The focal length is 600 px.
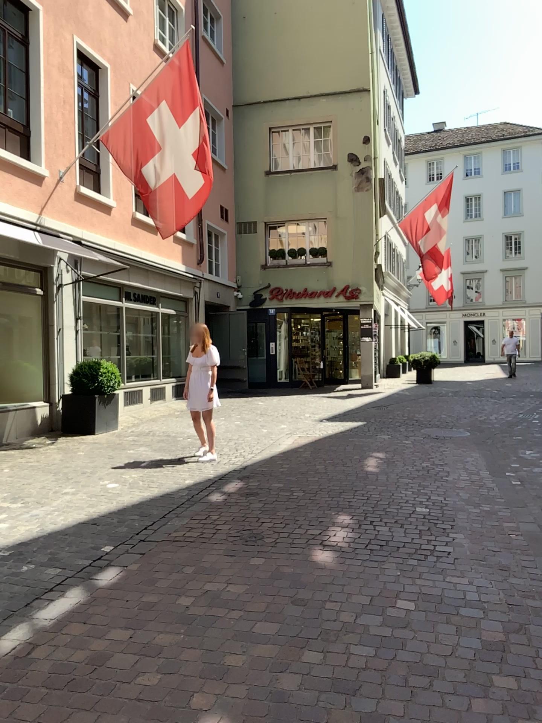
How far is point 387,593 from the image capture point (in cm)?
332

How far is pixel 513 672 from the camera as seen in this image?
256 centimetres

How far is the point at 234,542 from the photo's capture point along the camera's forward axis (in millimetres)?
4180

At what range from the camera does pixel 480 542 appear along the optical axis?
13.6 ft

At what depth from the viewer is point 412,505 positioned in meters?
4.91

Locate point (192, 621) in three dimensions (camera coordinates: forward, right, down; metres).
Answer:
(3.03, -0.40, 1.31)

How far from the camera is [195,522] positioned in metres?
4.68

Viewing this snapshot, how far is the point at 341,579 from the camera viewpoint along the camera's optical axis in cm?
351

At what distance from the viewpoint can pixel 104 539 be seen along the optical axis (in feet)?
14.5

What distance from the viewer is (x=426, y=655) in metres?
2.68

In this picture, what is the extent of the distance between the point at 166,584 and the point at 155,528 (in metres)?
1.14

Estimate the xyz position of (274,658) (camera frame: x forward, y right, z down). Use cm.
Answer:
(266, 1, 131)

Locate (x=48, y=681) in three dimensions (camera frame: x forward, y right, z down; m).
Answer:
(2.51, -0.93, 1.33)

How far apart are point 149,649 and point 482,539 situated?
249 cm
